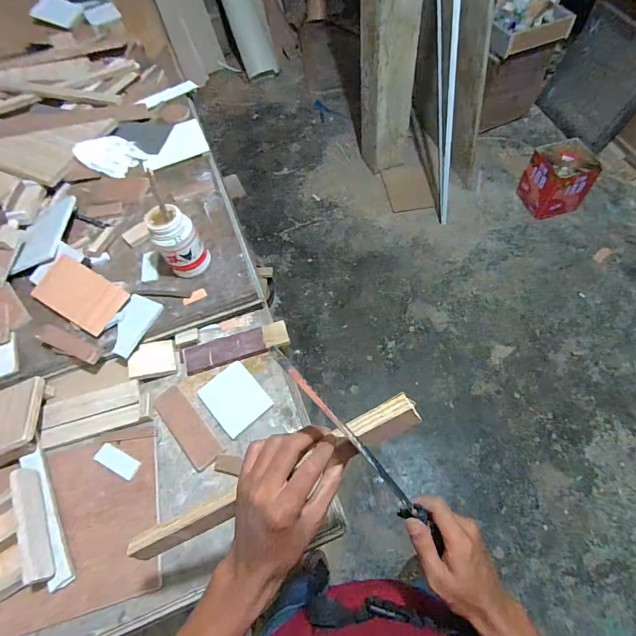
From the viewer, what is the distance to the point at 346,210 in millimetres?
1975

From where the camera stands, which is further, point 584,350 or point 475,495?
point 584,350

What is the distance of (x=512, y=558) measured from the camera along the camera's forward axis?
3.740 ft

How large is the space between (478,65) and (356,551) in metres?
1.832

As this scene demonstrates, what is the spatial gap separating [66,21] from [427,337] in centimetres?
172.4

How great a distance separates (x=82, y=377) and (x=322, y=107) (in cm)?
230.4

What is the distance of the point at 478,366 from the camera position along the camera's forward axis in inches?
57.72

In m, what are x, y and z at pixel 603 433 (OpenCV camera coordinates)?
(1.078, 0.434, 1.304)

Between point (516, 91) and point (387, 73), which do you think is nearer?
point (387, 73)

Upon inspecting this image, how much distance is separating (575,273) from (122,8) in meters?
2.106

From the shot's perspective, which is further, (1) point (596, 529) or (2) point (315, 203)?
(2) point (315, 203)

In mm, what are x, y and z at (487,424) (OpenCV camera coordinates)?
(657, 409, 1361)

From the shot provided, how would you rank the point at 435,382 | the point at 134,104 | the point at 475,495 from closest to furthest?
the point at 134,104, the point at 475,495, the point at 435,382

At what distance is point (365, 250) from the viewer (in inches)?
71.85

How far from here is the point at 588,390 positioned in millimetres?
1382

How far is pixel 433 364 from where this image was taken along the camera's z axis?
1.476 metres

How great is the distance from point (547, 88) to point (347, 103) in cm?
123.1

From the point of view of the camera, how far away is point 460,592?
0.318 meters

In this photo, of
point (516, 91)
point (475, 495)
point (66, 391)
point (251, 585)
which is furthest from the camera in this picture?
point (516, 91)

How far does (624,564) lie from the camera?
1.082 metres

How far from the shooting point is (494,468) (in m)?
1.287

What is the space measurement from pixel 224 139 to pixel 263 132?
9.62 inches

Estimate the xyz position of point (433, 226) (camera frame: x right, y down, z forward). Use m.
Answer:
(0.596, -0.462, 1.845)
